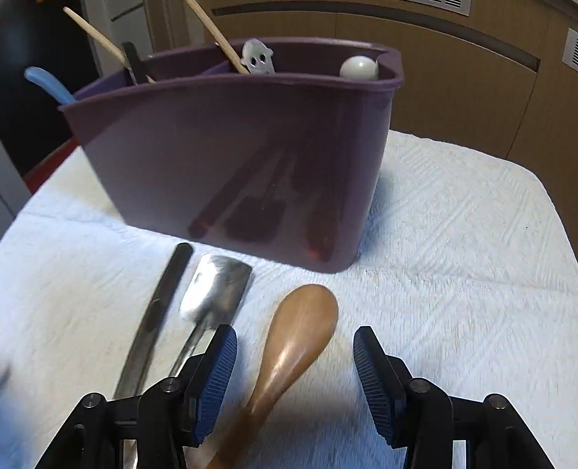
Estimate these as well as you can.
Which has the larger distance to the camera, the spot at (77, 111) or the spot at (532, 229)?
spot at (532, 229)
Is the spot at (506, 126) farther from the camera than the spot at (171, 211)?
Yep.
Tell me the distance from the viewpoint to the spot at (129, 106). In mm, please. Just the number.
103
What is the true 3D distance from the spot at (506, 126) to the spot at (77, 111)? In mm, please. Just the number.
644
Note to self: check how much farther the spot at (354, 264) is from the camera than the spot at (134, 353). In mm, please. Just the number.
34
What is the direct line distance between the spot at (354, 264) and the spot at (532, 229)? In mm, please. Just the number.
168
